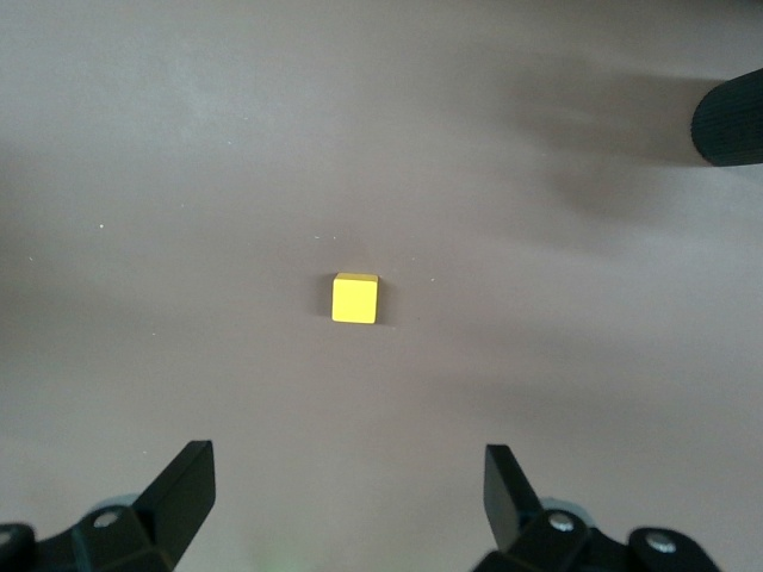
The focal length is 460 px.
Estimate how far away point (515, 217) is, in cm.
55.5
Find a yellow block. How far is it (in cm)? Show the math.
Location: (355, 291)
Endpoints: (332, 296), (376, 299)
Size in the image = √((376 − 332)² + (299 − 296)²) = 44 px
Actual size ≈ 5.0 cm
Distance from the camera = focal length × actual size ÷ size in the image = 460 × 5.0 ÷ 44 = 52.3 cm
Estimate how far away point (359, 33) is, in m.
0.517
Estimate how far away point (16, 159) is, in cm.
54.9
